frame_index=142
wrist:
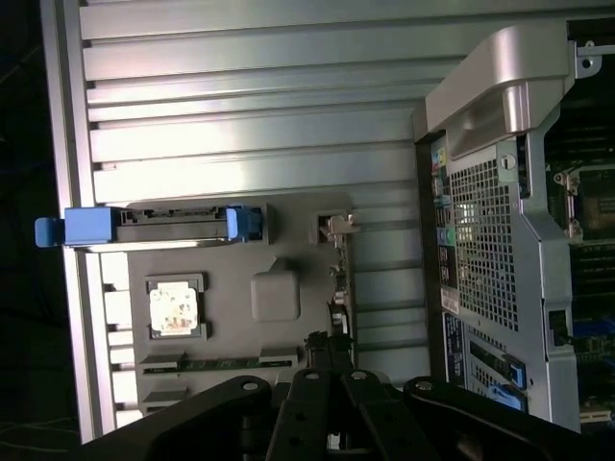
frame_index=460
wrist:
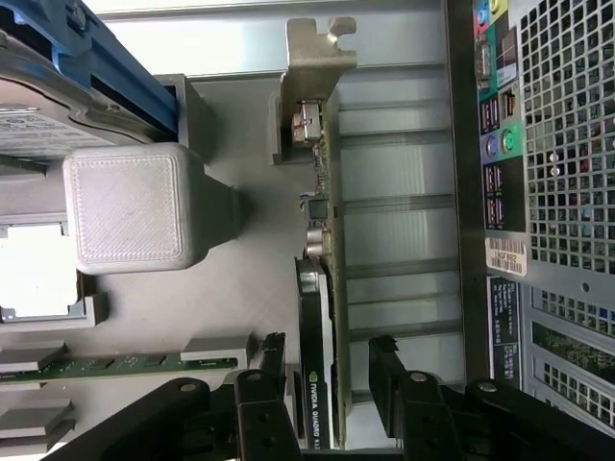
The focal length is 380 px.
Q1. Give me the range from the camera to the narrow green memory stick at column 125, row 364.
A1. I'd estimate 20.9 centimetres.

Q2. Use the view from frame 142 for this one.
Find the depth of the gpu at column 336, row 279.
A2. About 30.0 centimetres from the camera.

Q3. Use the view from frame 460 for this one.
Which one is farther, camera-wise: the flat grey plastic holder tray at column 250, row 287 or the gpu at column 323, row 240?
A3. It would be the flat grey plastic holder tray.

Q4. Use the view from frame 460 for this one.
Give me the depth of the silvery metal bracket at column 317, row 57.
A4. It's 10.2 centimetres away.

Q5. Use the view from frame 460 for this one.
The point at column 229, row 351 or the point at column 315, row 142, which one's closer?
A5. The point at column 315, row 142 is closer to the camera.

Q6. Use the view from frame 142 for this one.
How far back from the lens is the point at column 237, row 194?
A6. About 37.1 centimetres.

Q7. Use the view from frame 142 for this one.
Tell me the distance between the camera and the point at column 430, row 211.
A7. 35.5 centimetres from the camera.

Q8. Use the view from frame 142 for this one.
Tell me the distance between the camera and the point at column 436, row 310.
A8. About 36.0 centimetres.

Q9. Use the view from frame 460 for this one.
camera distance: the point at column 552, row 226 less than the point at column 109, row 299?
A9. yes

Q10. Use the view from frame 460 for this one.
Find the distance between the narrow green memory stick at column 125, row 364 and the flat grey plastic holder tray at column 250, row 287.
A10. 8.1 centimetres

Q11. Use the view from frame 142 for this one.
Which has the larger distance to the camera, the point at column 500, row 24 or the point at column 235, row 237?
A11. The point at column 500, row 24 is the more distant one.

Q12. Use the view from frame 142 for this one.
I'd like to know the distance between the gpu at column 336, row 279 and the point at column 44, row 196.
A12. I'd say 124.7 centimetres.

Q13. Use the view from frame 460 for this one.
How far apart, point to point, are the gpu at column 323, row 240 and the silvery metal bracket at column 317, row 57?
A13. Straight line: 7.1 centimetres.

